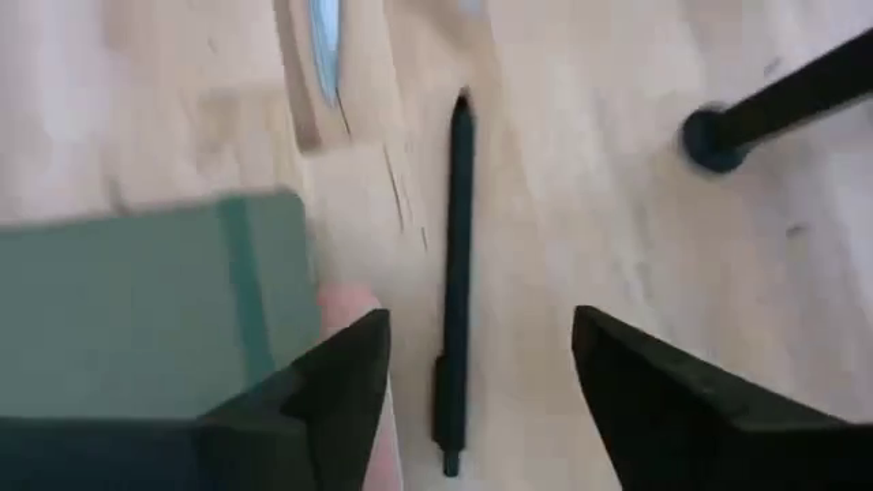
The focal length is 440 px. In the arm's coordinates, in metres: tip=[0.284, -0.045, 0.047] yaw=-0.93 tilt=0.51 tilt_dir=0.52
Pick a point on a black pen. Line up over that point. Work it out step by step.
Black pen: at (454, 273)
Going straight down, the gripper lands at: (456, 321)
Error right in the picture ≈ 0.000 m
Error up in the picture ≈ 0.018 m
Picture right, in the arm's axes = (cos(yaw), sin(yaw)) = (cos(-0.93), sin(-0.93)) = (0.598, -0.802)
Picture up, in the arm's axes = (-sin(yaw), cos(yaw)) = (0.802, 0.598)
Move = error right × picture right + error up × picture up = 0.000 × (0.598, -0.802) + 0.018 × (0.802, 0.598) = (0.014, 0.011) m
Target = tip + move = (0.284, -0.045) + (0.014, 0.011) = (0.298, -0.034) m
Distance to move = √(0.014² + 0.011²) = 0.018 m
Already lined up (within 0.02 m)? 0.018 < 0.02, so yes
